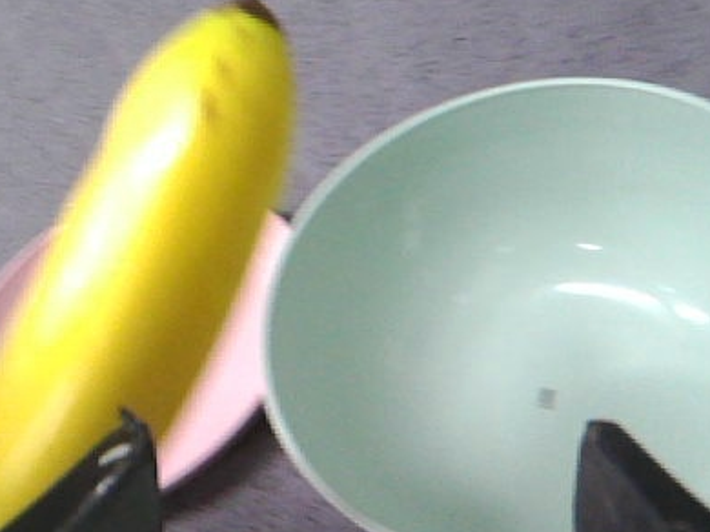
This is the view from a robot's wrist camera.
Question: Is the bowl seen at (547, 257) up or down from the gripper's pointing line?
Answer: Down

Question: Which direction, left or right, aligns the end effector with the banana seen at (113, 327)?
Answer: Left

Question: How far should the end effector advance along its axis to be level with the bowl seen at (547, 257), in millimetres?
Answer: Around 258 millimetres

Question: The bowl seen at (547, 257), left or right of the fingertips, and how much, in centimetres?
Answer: Right 8.3 centimetres

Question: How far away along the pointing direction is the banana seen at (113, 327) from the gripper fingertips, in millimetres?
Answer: Around 64 millimetres

